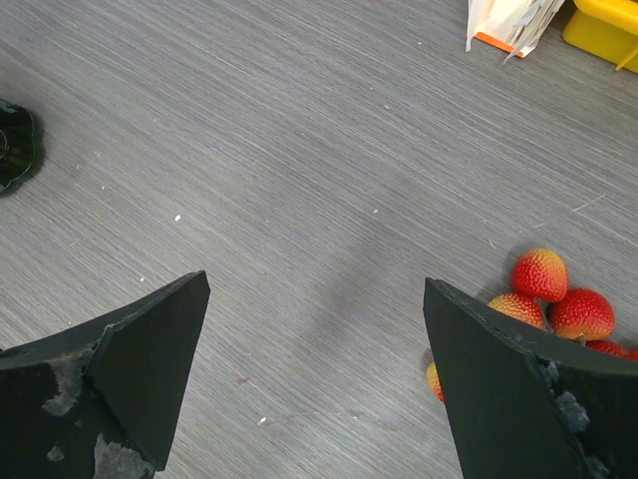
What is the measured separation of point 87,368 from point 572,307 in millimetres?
292

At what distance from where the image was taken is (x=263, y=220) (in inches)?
13.15

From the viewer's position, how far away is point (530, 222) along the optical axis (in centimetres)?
30.7

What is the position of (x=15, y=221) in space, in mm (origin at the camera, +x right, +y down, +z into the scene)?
(-287, -17, 363)

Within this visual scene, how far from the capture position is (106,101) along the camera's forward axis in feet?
1.204

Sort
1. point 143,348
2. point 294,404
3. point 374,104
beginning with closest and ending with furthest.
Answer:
point 143,348 → point 294,404 → point 374,104

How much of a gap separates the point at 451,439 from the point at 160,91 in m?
0.387

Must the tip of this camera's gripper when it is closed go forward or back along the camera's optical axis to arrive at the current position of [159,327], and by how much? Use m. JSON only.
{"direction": "back", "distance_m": 0.042}

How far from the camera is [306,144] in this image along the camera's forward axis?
33.8 centimetres

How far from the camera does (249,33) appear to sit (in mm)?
357

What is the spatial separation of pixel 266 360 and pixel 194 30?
12.14 inches

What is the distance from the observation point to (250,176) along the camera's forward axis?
34.0 centimetres

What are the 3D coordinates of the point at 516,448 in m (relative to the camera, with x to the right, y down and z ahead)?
(0.041, 0.044, 0.080)

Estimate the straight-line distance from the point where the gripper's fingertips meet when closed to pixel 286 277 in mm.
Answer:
178

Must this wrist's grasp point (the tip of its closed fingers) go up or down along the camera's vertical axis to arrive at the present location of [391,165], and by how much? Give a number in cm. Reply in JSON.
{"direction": "up", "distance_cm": 8.0}

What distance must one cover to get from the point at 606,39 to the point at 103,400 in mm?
382

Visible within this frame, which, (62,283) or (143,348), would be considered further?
(62,283)

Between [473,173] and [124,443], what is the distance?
30.2 centimetres

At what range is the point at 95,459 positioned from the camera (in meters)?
0.079

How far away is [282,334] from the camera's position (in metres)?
0.320

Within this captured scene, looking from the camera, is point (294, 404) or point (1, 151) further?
point (1, 151)

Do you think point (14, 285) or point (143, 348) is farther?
point (14, 285)

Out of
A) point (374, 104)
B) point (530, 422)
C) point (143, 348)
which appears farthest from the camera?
point (374, 104)

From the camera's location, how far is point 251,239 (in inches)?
13.12

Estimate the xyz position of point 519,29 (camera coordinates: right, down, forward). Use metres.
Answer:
(0.157, -0.165, 0.304)

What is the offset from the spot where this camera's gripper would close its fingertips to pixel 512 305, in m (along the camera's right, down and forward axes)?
(0.135, 0.028, 0.117)

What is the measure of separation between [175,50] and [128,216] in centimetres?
16.2
